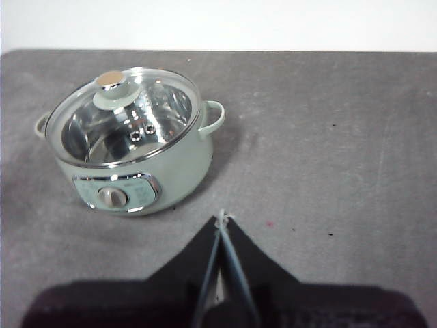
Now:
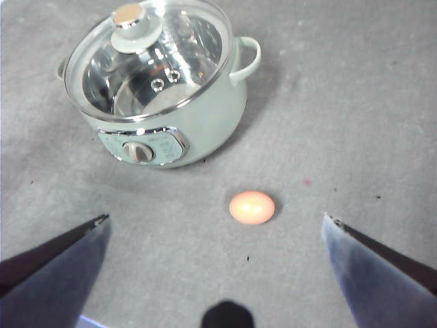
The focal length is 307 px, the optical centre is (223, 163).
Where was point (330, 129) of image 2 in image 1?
[286, 178]
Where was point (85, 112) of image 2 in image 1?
[64, 160]
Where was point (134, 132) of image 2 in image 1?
[109, 178]
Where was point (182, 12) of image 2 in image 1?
[157, 81]
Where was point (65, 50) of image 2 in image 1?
[40, 113]
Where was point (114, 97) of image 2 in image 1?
[90, 150]
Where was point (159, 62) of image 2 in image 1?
[134, 122]
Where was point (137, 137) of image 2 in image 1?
[113, 182]
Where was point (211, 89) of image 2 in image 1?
[182, 140]
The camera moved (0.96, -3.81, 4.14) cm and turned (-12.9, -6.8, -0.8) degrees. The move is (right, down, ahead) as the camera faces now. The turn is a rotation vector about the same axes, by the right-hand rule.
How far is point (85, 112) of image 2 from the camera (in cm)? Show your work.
Same point in image 1: (64, 160)
Lens distortion: small
With the camera's turn undone = (64, 160) rotated by (12.9, 6.8, 0.8) degrees = (105, 90)
Shift in y = 90 − 112 = -22 px
Pixels from centre = 90 − 163 = -73 px
Depth = (focal length × move down − pixels from centre × move ahead) ÷ shift = (307 × (-3.81) − (-73) × 4.14) ÷ (-22) = (-1169.67 − (-302.22)) ÷ (-22) = -867.45 ÷ (-22) = 39.4 cm
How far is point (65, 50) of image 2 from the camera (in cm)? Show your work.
Same point in image 1: (40, 113)
Lens distortion: small
With the camera's turn undone = (40, 113) rotated by (12.9, 6.8, 0.8) degrees = (78, 41)
Shift in x = 78 − 65 = 13 px
Pixels from centre = 78 − 223 = -145 px
Depth = (focal length × move right − pixels from centre × move ahead) ÷ shift = (307 × 0.96 − (-145) × 4.14) ÷ 13 = (294.72 − (-600.3)) ÷ 13 = 895.02 ÷ 13 = 68.8 cm
